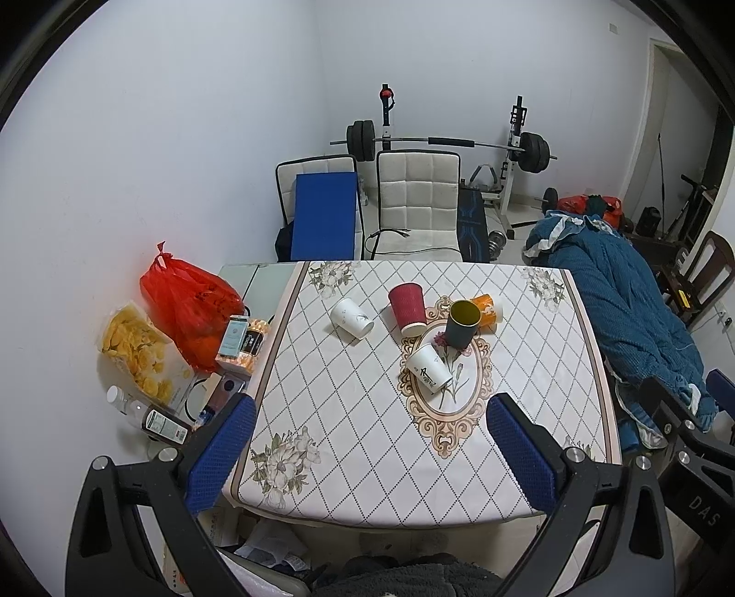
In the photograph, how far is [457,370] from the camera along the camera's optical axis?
59.4 centimetres

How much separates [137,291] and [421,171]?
121.7 centimetres

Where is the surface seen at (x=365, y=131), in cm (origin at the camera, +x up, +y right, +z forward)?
(123.8, -2.8, 165.4)

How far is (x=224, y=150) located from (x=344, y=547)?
158.5cm

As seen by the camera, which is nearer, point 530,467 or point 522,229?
point 530,467

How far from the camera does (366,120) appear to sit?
5.489 ft

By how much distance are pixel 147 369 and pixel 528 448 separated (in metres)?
0.674

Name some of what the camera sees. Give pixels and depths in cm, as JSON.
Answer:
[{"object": "red plastic bag", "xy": [184, 303], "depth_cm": 56.2}, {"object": "white cup", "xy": [352, 317], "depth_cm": 63.7}, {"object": "orange cup", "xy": [488, 308], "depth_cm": 61.0}, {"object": "patterned tablecloth", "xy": [359, 413], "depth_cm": 55.3}, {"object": "red paper cup", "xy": [408, 306], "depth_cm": 63.5}, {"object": "dark green cup", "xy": [462, 323], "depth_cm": 60.1}]

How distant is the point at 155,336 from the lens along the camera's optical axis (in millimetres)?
489

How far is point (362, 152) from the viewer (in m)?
1.736

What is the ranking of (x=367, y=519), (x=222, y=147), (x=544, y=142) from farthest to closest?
(x=544, y=142) > (x=222, y=147) > (x=367, y=519)

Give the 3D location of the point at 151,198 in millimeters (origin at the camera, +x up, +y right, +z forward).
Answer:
(288, -555, 513)

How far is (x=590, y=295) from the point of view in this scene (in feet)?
3.802

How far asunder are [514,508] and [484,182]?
241.5 centimetres

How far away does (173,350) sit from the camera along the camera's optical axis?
54.5cm

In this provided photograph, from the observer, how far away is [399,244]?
1.333 metres

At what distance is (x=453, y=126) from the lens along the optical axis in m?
1.792

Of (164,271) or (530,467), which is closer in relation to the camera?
(530,467)
